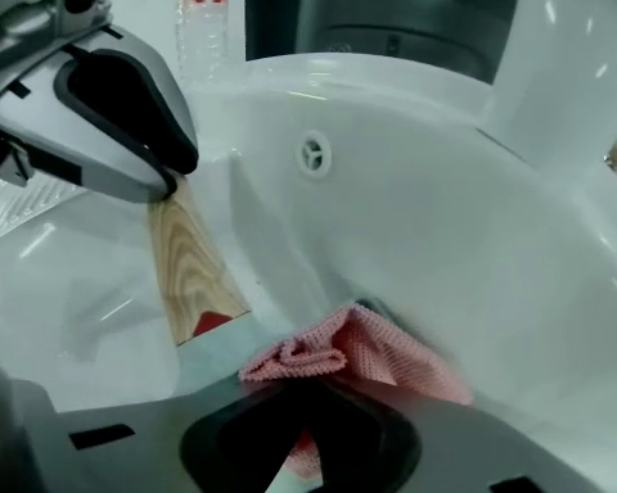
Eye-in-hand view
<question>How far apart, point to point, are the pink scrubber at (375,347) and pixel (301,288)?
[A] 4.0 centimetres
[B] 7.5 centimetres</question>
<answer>B</answer>
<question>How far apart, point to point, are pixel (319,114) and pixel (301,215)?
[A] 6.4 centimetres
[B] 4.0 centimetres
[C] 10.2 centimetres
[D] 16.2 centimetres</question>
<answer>A</answer>
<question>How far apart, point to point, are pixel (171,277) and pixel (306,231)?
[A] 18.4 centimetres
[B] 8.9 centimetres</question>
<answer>B</answer>
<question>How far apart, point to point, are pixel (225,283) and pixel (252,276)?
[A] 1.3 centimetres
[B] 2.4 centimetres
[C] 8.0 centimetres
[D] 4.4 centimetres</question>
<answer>C</answer>
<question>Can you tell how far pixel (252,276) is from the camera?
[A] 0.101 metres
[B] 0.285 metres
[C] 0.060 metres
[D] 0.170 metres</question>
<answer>D</answer>
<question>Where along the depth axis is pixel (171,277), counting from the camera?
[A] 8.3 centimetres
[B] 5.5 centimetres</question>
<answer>A</answer>
